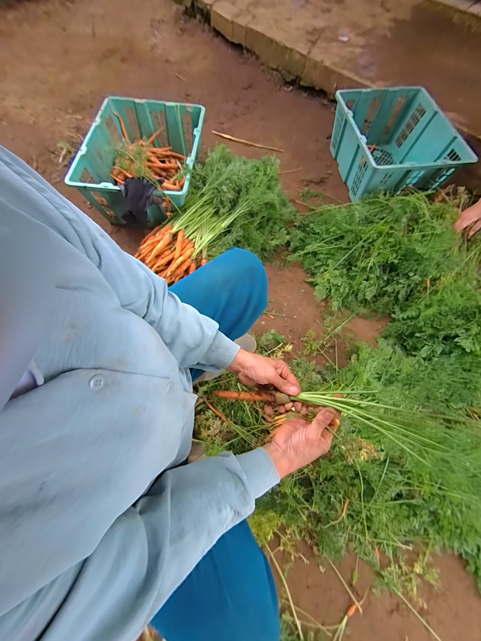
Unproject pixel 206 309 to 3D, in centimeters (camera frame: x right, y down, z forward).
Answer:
(-6.7, -2.0, 45.9)

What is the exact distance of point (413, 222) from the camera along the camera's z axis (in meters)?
0.820

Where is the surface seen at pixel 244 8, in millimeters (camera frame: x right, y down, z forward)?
(24, -2029, 1543)

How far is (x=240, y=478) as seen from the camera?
0.319m

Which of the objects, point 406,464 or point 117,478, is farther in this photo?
point 406,464

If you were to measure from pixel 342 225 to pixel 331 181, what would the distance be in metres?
0.397

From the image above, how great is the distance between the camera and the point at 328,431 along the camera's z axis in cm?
36.3

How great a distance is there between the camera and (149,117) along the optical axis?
984 mm

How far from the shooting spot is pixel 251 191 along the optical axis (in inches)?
31.76

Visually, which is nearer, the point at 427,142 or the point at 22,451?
the point at 22,451

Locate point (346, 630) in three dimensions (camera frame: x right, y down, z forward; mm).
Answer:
(242, 706, 540)

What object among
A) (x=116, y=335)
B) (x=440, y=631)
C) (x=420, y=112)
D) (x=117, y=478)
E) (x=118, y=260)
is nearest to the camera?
(x=117, y=478)

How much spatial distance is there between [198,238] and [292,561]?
94.2cm

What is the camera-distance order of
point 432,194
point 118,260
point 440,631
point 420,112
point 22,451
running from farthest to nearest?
point 420,112
point 432,194
point 440,631
point 118,260
point 22,451

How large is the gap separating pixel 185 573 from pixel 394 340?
0.797 m

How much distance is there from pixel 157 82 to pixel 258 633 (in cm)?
212.7

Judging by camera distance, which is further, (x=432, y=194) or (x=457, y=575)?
(x=432, y=194)

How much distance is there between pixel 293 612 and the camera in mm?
548

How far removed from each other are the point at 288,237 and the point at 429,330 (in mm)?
543

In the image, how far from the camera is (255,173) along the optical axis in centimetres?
88.3

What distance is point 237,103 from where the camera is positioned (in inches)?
52.71

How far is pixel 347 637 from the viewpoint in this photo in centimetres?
53.4

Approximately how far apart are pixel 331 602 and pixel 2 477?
793 mm
